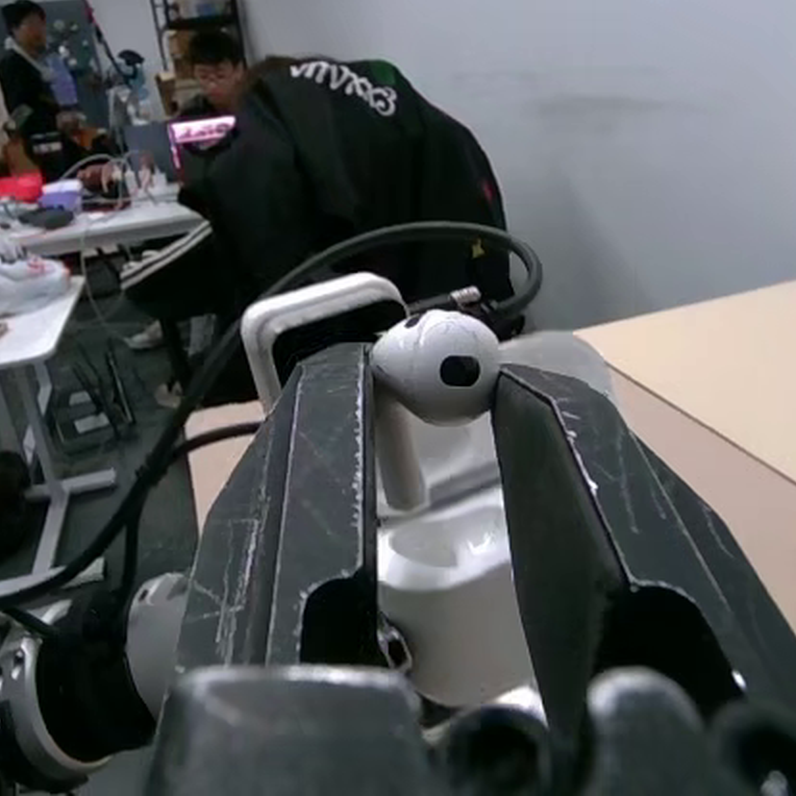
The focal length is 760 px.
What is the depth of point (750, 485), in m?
0.497
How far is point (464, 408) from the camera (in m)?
0.100
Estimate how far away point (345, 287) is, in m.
0.211
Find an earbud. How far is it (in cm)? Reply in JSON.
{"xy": [437, 358], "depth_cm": 9.9}
